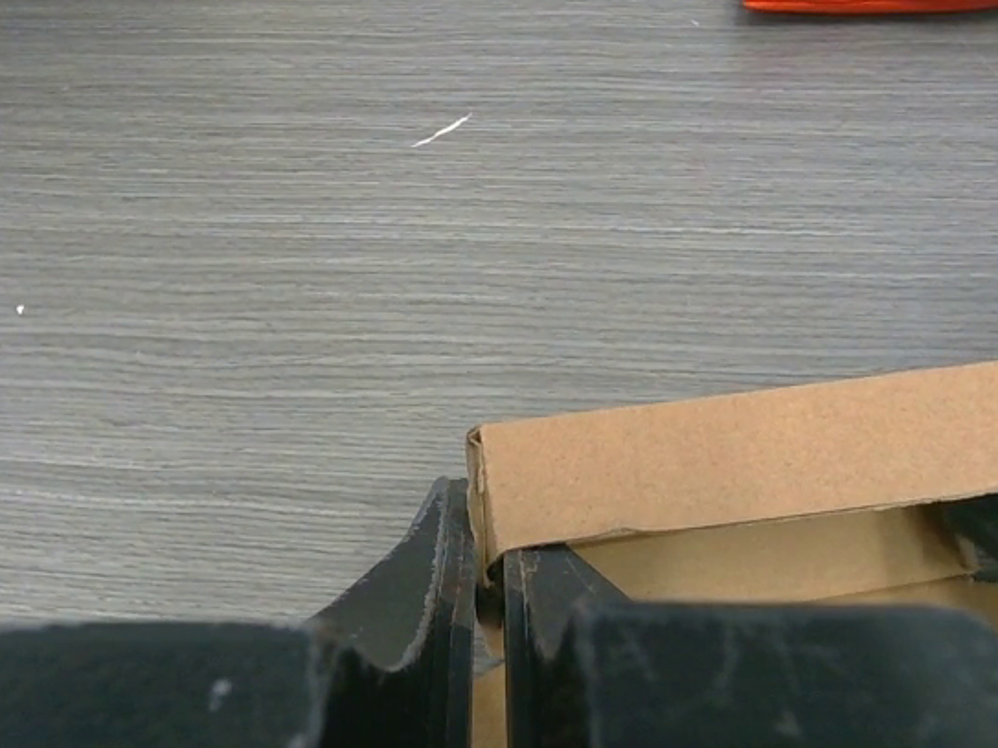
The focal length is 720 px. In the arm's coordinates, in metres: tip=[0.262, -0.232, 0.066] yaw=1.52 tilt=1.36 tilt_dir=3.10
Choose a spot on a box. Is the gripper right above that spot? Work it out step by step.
Box: at (800, 489)
Going straight down, the gripper lands at: (489, 509)
Error right in the image ≈ 0.049 m
Error up in the image ≈ -0.013 m (measured in the arm's xy plane; from this camera angle, the point appears above the landing spot)
Image right, in the arm's axes = (cos(yaw), sin(yaw)) = (cos(1.52), sin(1.52)) = (0.051, 0.999)
Image up, in the arm's axes = (-sin(yaw), cos(yaw)) = (-0.999, 0.051)
Move = error right × image right + error up × image up = 0.049 × (0.051, 0.999) + (-0.013) × (-0.999, 0.051) = (0.015, 0.048) m
New position = tip + move = (0.262, -0.232) + (0.015, 0.048) = (0.277, -0.184) m
Distance to move = √(0.015² + 0.048²) = 0.050 m
Lined up (within 0.02 m)? 0.050 ≥ 0.02, so no
